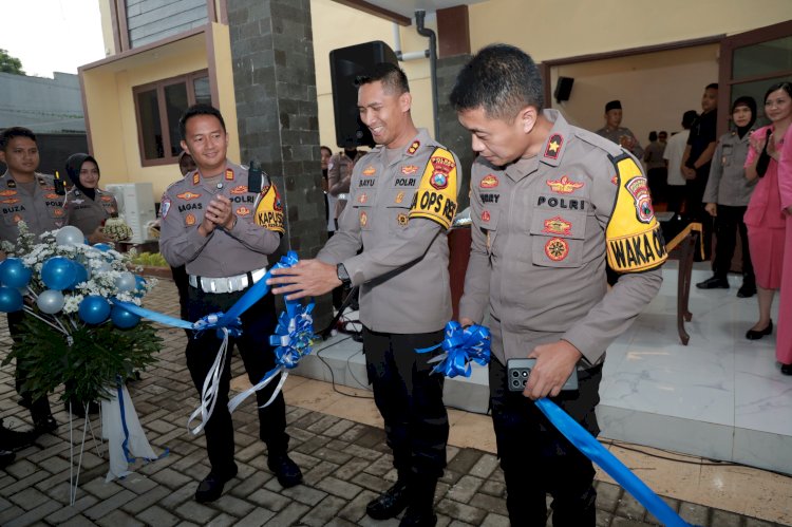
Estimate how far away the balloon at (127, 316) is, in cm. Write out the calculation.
Edge pixels: (111, 307), (138, 323)
Physical size ≈ 16.7 cm
Size in pixels = √((138 - 111)² + (323 - 307)²) = 31 px
Focal length ≈ 530 px
Depth = focal length · physical size / size in pixels = 530 · 16.7 / 31 = 285.5 cm
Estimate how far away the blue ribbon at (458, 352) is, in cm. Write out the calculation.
Edge pixels: (415, 349), (490, 349)
Physical size ≈ 24.7 cm
Size in pixels = 490 - 415 = 75 px
Depth = focal length · physical size / size in pixels = 530 · 24.7 / 75 = 174.5 cm
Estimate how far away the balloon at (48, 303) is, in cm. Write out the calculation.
Edge pixels: (36, 302), (64, 302)
Physical size ≈ 14.3 cm
Size in pixels = 64 - 36 = 28 px
Depth = focal length · physical size / size in pixels = 530 · 14.3 / 28 = 270.7 cm
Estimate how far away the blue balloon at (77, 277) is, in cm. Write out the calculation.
Edge pixels: (72, 260), (71, 289)
Physical size ≈ 15.4 cm
Size in pixels = √((72 - 71)² + (289 - 260)²) = 29 px
Depth = focal length · physical size / size in pixels = 530 · 15.4 / 29 = 281.4 cm
